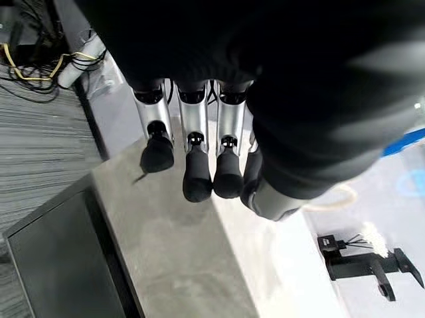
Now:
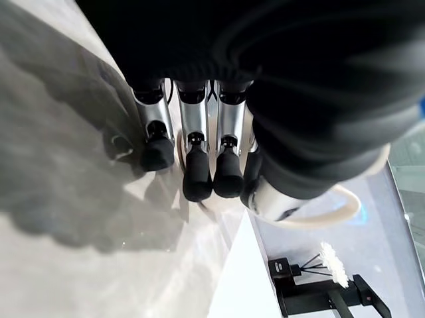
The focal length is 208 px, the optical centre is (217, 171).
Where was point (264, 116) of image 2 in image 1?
on the gripper
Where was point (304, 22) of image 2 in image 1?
on the gripper
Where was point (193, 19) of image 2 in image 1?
on the gripper
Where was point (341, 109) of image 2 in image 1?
on the gripper
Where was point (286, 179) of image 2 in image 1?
on the gripper
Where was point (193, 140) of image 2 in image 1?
on the gripper
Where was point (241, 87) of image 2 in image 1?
on the gripper
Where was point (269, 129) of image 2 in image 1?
on the gripper
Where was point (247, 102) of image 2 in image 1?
on the gripper
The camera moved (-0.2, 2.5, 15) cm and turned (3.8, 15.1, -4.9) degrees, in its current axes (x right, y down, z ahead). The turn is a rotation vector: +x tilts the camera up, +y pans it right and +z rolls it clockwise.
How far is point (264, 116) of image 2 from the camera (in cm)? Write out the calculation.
In image 1: it moves with the camera, so can't triangulate
Depth: about 6.7 cm
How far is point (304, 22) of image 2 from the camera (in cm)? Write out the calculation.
In image 1: it moves with the camera, so can't triangulate
Depth: about 4.5 cm
